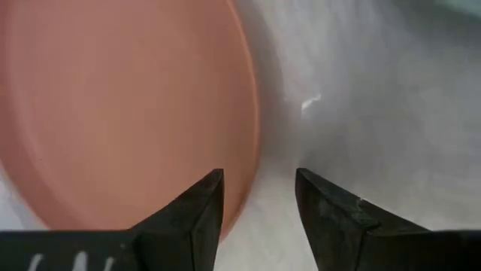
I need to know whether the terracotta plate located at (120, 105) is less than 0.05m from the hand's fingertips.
No.
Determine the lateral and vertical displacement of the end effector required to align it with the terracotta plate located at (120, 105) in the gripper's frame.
0.081m to the left / 0.025m up.
